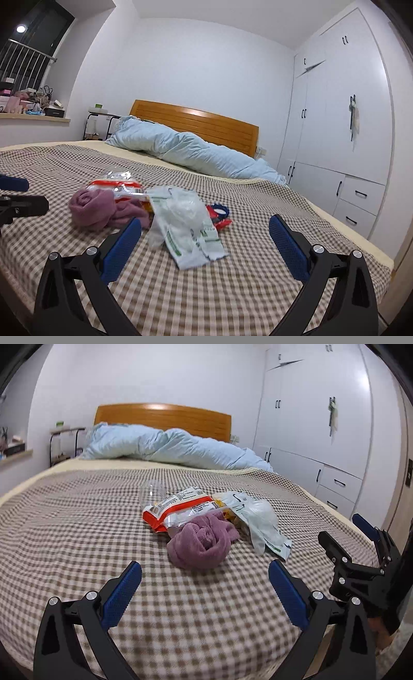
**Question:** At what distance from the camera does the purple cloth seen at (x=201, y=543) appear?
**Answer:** 7.0 inches.

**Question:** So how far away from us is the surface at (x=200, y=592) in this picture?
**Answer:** Its depth is about 6.8 inches.

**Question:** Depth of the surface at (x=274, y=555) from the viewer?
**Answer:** Approximately 10.4 inches.

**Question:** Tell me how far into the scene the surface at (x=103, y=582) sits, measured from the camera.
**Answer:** The surface at (x=103, y=582) sits about 5.9 inches away.

